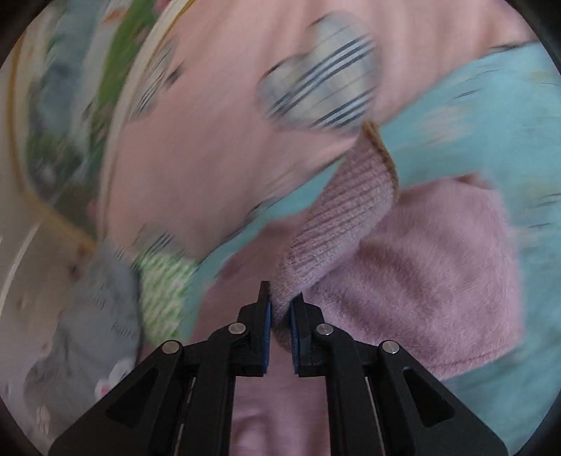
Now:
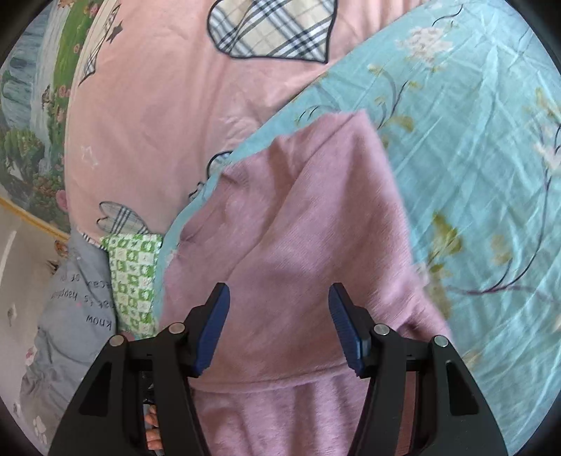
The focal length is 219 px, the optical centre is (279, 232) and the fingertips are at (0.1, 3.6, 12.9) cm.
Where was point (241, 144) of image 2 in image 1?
[281, 200]
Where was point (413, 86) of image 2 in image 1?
[423, 173]
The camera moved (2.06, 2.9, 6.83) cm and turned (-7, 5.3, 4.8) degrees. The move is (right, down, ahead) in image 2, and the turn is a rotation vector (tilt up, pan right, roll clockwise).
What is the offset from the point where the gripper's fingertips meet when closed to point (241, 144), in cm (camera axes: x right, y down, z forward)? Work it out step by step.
Match in image 1: (281, 200)
Lens distortion: too large to triangulate
Depth by eye ≈ 31.5 cm
Right of the camera ≈ -5.9 cm
Down from the camera ≈ -13.6 cm
From the fingertips = (right, down, depth) - fingertips = (-5.9, -13.6, 31.5) - (0.1, 3.6, 12.9) = (-6.0, -17.2, 18.6) cm
Between the fingers? no
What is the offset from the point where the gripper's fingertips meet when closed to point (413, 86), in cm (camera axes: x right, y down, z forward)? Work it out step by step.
Match in image 1: (423, 173)
Lens distortion: too large to triangulate
Depth by eye ≈ 13.3 cm
Right of the camera ≈ 11.9 cm
Down from the camera ≈ -12.9 cm
From the fingertips = (right, down, depth) - fingertips = (11.9, -12.9, 13.3) - (0.1, 3.6, 12.9) = (11.8, -16.5, 0.4) cm
Between the fingers? no
